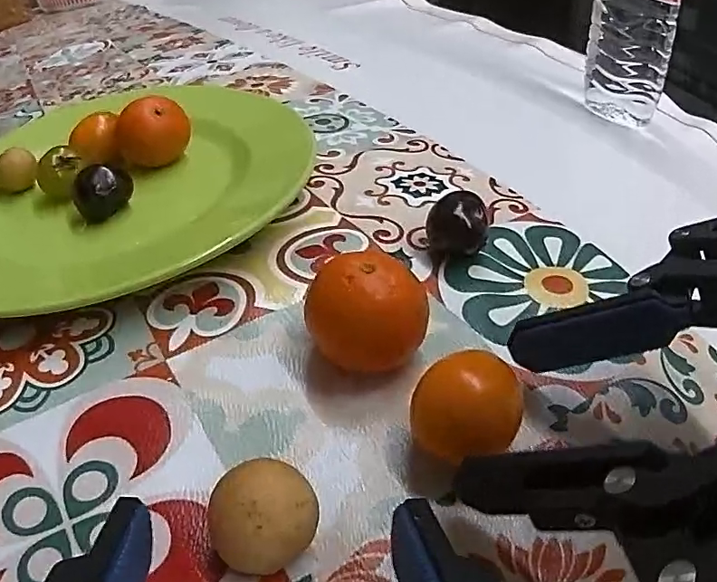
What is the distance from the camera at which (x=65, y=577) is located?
76 mm

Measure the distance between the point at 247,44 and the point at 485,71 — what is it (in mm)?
218

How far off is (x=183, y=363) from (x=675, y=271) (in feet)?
0.53

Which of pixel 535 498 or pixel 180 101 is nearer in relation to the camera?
pixel 535 498

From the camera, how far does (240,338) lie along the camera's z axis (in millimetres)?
192

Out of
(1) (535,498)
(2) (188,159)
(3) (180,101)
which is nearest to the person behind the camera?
(1) (535,498)

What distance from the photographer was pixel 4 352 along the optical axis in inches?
7.18

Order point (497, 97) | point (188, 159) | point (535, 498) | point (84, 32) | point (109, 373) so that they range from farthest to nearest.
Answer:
point (84, 32)
point (497, 97)
point (188, 159)
point (109, 373)
point (535, 498)

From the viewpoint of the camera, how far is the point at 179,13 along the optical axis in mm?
642

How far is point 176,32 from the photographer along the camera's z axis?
1.796 ft

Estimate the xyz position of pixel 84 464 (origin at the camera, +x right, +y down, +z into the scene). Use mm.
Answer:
(-83, 52, 149)

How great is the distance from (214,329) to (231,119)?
158 mm

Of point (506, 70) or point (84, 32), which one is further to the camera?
point (84, 32)

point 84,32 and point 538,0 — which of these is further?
point 538,0

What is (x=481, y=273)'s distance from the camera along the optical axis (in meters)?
0.22

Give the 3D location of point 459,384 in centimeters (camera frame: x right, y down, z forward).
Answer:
(2.7, 2.4, 14.5)

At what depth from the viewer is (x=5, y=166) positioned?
252mm

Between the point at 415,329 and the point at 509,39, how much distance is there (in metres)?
0.49

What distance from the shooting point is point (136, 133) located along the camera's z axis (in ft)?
0.85

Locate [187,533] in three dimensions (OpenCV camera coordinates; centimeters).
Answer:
(-4.5, 6.5, 13.5)

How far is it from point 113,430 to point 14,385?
0.05 metres

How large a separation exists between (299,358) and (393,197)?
0.368 ft

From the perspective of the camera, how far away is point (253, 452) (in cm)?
15.7
